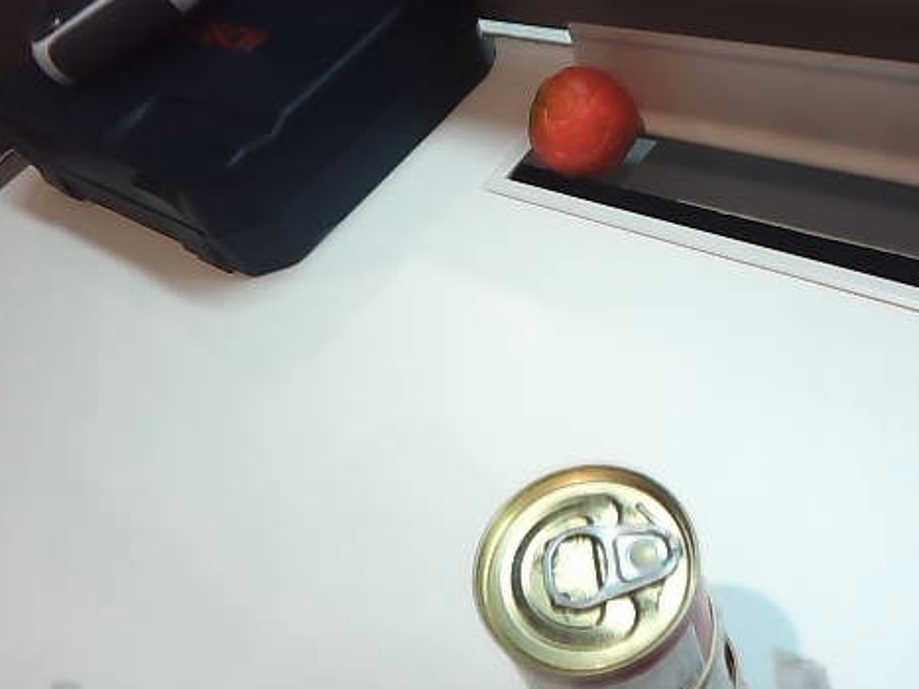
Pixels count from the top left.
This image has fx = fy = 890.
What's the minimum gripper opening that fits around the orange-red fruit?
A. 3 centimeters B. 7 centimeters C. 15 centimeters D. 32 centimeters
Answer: B. 7 centimeters
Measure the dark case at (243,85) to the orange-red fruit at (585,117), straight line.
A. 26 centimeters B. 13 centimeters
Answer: A. 26 centimeters
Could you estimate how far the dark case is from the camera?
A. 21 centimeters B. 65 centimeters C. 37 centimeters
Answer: B. 65 centimeters
